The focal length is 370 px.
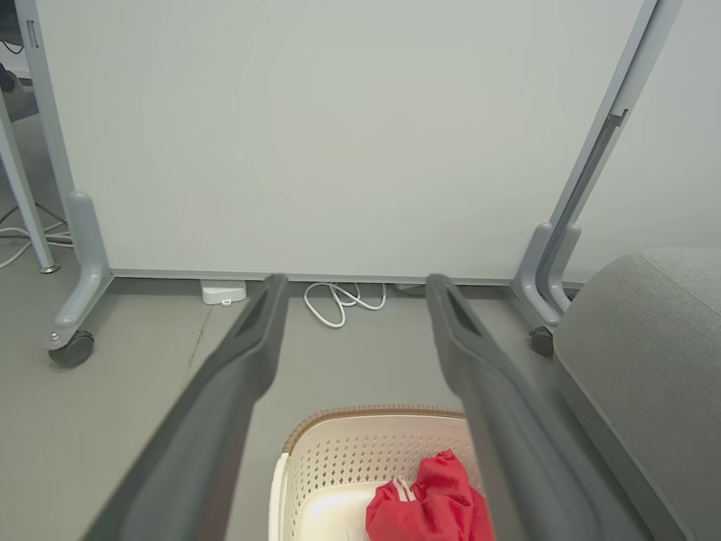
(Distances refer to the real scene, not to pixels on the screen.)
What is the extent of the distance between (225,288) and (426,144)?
1.698 ft

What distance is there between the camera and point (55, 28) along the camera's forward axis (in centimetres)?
50.6

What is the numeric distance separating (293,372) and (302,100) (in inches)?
18.90

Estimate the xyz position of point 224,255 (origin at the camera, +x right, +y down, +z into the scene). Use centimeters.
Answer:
(-27.6, -3.2, 75.4)

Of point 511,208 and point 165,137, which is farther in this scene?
point 511,208

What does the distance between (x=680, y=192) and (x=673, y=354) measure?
0.60 meters

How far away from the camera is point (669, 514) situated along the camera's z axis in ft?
1.39

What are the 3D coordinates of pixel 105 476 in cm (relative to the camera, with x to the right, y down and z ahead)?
(-34.4, 27.9, 49.6)

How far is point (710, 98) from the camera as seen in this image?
0.69 meters

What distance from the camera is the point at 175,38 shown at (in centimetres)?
53.4

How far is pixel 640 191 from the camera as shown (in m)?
0.81

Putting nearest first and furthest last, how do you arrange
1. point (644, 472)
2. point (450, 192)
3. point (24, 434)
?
1. point (644, 472)
2. point (24, 434)
3. point (450, 192)

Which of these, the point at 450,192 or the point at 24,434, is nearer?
the point at 24,434

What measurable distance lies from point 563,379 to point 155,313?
79.4 centimetres

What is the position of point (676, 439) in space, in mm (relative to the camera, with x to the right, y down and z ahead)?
(382, 206, 424)

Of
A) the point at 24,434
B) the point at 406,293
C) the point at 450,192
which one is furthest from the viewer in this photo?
the point at 406,293

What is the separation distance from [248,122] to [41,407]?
0.56 m

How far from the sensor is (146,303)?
77.9 centimetres

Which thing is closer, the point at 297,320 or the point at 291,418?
the point at 291,418

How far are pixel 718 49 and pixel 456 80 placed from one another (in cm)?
52.7

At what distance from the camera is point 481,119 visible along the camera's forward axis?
26.25 inches

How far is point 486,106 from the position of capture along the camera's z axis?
25.80 inches

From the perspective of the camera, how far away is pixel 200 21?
1.728 ft
